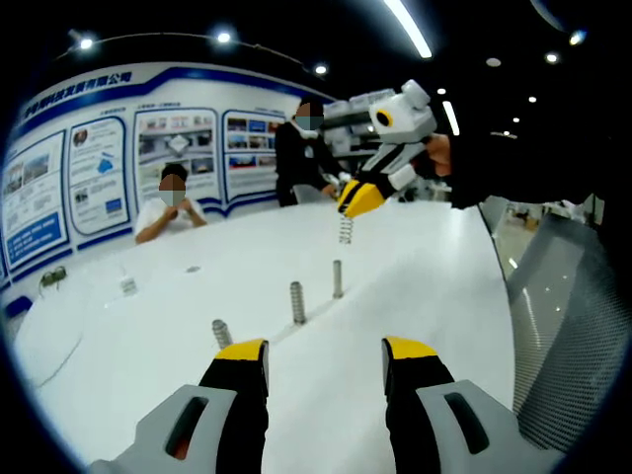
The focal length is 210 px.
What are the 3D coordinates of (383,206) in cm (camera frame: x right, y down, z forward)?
(36.7, -20.7, 117.5)

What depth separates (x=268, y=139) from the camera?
240.1 centimetres

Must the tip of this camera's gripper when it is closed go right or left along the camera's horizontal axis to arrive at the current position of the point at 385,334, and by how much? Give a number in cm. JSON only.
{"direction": "right", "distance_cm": 7.3}

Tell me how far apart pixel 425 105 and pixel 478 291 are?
0.30m

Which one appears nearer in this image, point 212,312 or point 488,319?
point 488,319

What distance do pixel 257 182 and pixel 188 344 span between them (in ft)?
8.06

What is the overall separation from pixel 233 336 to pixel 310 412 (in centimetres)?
14.0

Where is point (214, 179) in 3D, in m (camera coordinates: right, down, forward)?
(-1.140, -0.680, 1.983)

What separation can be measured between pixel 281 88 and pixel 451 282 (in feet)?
10.31

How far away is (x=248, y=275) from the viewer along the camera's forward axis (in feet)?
1.31

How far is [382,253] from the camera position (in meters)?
0.48

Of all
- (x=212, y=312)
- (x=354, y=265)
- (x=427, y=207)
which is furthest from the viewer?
(x=427, y=207)

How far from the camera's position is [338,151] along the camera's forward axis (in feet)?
8.39

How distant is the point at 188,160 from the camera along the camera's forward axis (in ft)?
5.57

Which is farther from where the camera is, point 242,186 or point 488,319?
point 242,186

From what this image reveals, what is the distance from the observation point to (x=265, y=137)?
2.35 meters

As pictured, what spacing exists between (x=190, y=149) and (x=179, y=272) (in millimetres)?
1899

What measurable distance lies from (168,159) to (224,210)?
0.88 metres

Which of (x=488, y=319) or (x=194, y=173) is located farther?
(x=194, y=173)

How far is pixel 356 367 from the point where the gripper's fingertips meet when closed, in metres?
0.10

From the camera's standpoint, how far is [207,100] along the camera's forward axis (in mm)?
1657

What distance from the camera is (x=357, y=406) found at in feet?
0.45

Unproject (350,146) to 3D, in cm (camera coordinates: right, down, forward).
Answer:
(38.1, -124.4, 251.1)

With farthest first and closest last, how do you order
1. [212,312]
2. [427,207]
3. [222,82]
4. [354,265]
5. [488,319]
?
1. [222,82]
2. [427,207]
3. [354,265]
4. [212,312]
5. [488,319]

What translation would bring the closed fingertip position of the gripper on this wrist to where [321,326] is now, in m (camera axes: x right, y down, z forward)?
(-0.003, 0.047, 0.133)

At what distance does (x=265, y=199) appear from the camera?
256.8cm

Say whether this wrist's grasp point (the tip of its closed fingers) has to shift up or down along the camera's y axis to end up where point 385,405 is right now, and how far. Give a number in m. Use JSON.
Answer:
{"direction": "down", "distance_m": 0.081}
